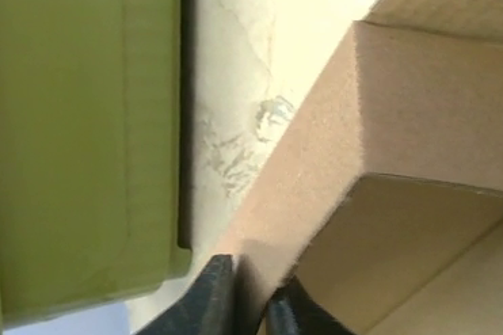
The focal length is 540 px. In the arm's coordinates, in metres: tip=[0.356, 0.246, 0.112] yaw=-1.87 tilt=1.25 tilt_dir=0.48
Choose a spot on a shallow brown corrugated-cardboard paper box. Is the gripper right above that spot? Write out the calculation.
Shallow brown corrugated-cardboard paper box: at (480, 219)
Spot straight below the gripper: (440, 244)
Offset right in the picture ≈ 0.008 m
Offset up in the picture ≈ 0.009 m
Picture right, in the arm's axes = (cos(yaw), sin(yaw)) = (cos(-1.87), sin(-1.87)) = (-0.295, -0.956)
Picture up, in the arm's axes = (-sin(yaw), cos(yaw)) = (0.956, -0.295)
Move = offset right * picture right + offset up * picture up = 0.008 * (-0.295, -0.956) + 0.009 * (0.956, -0.295) = (0.006, -0.010) m
New position = tip + move = (0.356, 0.246) + (0.006, -0.010) = (0.362, 0.236) m
Length of the move = sqrt(0.006^2 + (-0.010)^2) = 0.012 m
Lined up (within 0.02 m)? 0.012 < 0.02, so yes
